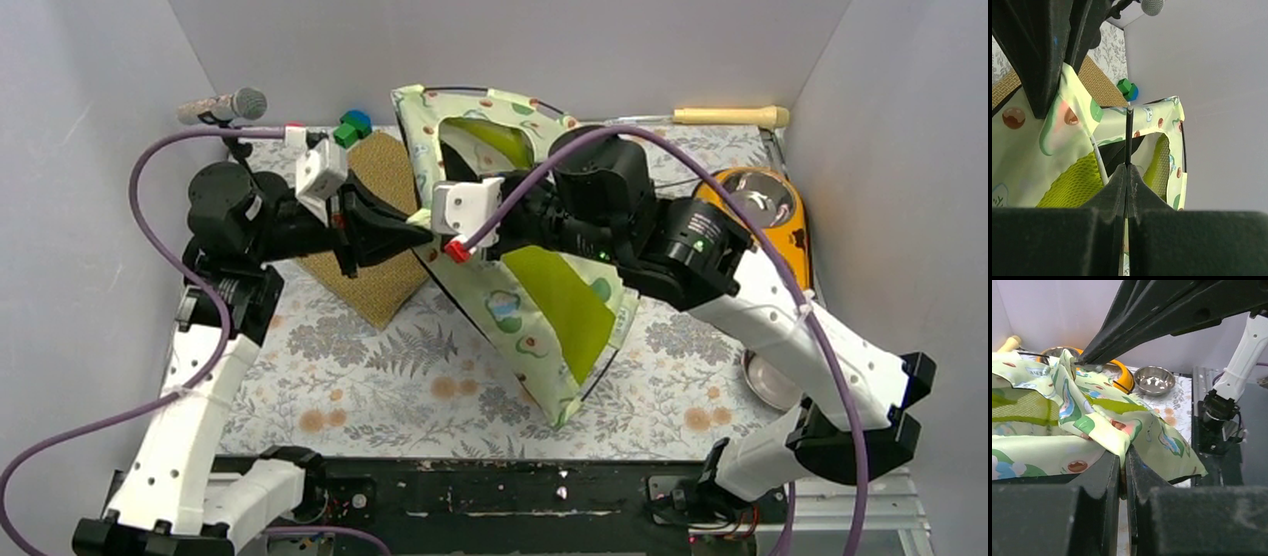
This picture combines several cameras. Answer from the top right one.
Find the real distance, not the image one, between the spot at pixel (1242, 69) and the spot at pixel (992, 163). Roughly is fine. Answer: 64 cm
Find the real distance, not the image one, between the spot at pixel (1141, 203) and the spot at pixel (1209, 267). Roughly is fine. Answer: 6 cm
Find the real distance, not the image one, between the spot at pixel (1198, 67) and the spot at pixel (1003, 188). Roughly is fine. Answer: 67 cm
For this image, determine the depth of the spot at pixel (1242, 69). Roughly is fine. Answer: 61 cm
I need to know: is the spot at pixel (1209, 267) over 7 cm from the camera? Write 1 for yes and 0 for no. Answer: 0
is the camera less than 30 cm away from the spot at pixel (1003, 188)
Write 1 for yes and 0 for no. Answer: 1
